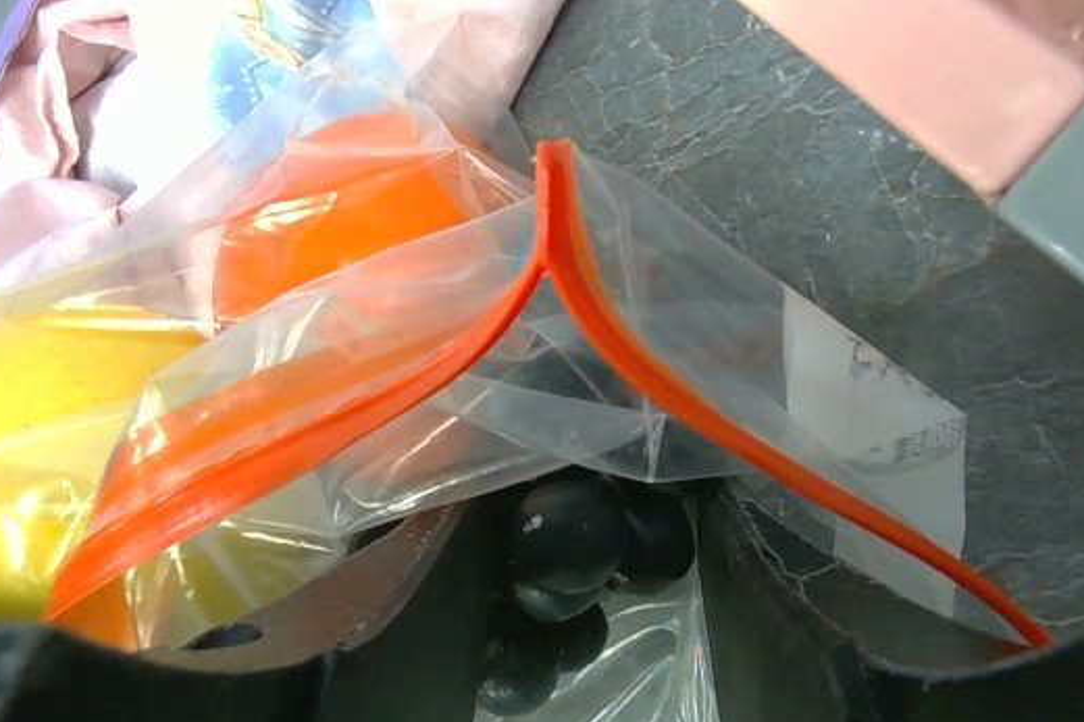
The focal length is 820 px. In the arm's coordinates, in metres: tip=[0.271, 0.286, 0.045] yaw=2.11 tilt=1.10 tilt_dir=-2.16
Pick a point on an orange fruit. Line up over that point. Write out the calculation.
Orange fruit: at (333, 196)
Where the gripper would land: (593, 475)
Offset right in the picture ≈ -0.054 m
Offset up in the picture ≈ 0.057 m
Picture right, in the arm's axes = (cos(yaw), sin(yaw)) = (cos(2.11), sin(2.11)) = (-0.513, 0.858)
Picture up, in the arm's axes = (-sin(yaw), cos(yaw)) = (-0.858, -0.513)
Move = offset right × picture right + offset up × picture up = -0.054 × (-0.513, 0.858) + 0.057 × (-0.858, -0.513) = (-0.021, -0.076) m
New position = tip + move = (0.271, 0.286) + (-0.021, -0.076) = (0.250, 0.210) m
Length of the move = √((-0.021)² + (-0.076)²) = 0.079 m
Already lined up (within 0.02 m)? 0.079 ≥ 0.02, so no
